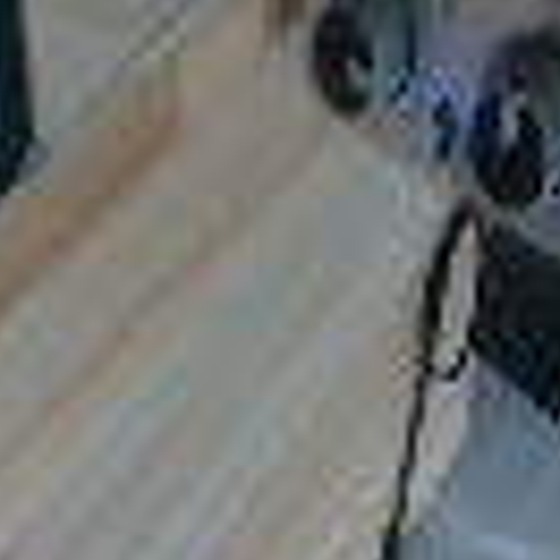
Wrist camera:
**Can you tell how far the spot at (241, 453) is from the camera?**
It's about 53.5cm away.

**nearer the camera? the spot at (216, 360) or the spot at (63, 453)**
Looks like the spot at (63, 453).

**What's the camera's distance to the spot at (224, 318)?**
Somewhere near 48.6cm.

